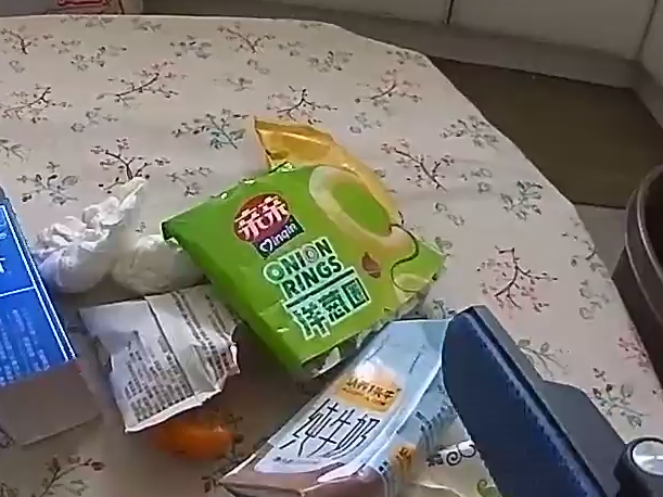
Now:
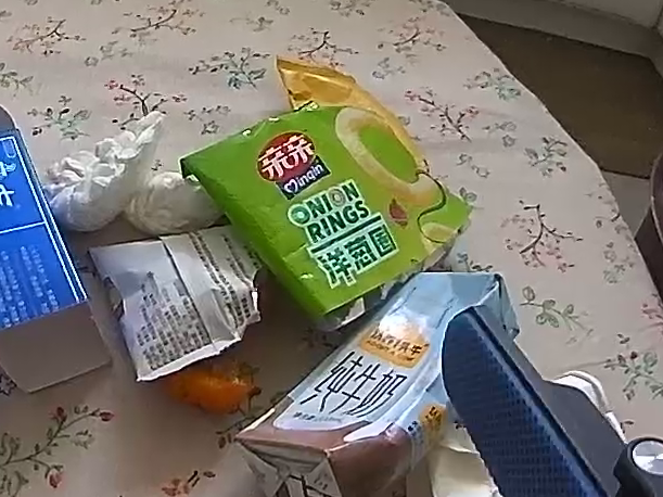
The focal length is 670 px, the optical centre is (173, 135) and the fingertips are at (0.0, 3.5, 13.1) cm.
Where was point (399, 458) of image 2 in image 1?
[373, 496]
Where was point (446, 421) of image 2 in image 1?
[417, 460]
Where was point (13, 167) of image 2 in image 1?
[4, 235]
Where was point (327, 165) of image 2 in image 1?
[301, 223]
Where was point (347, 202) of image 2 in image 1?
[320, 258]
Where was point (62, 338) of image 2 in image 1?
[54, 394]
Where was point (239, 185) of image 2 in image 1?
[217, 246]
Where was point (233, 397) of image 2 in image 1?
[217, 444]
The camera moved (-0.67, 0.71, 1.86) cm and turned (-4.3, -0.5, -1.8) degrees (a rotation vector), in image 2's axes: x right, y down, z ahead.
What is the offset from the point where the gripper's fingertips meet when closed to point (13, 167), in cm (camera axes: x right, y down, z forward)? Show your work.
In image 1: (4, 235)
Lens distortion: too large to triangulate
Depth ≈ 29.0 cm
Right of the camera ≈ -7.1 cm
Down from the camera ≈ 1.4 cm
Offset = (right, down, depth) - fingertips = (-7.1, 1.4, 29.0) - (0.0, 3.5, 13.1) = (-7.1, -2.1, 15.9) cm
Between the fingers? no
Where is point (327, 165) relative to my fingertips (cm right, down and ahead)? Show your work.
In image 1: (301, 223)
Lens distortion: small
Corrected for the turn = (301, 223) rotated by (4.3, 0.5, 1.8) degrees = (304, 176)
Parallax in x = 304 - 327 = -23 px
Pixels from centre = 304 - 173 = 131 px
Depth = (focal length · move right - pixels from centre · move ahead) / parallax = (670 · (-0.67) - 131 · 1.86) / (-23) = (-448.9 - 243.66) / (-23) = -692.56 / (-23) = 30.1 cm
Right of the camera = (x - centre x) · depth / focal length = (327 - 173) · 30.1 / 670 = 6.9 cm
Down from the camera = (y - centre y) · depth / focal length = (165 - 135) · 30.1 / 670 = 1.3 cm
Offset = (right, down, depth) - fingertips = (6.9, 1.3, 30.1) - (0.0, 3.5, 13.1) = (6.9, -2.2, 17.0) cm
Between the fingers? no
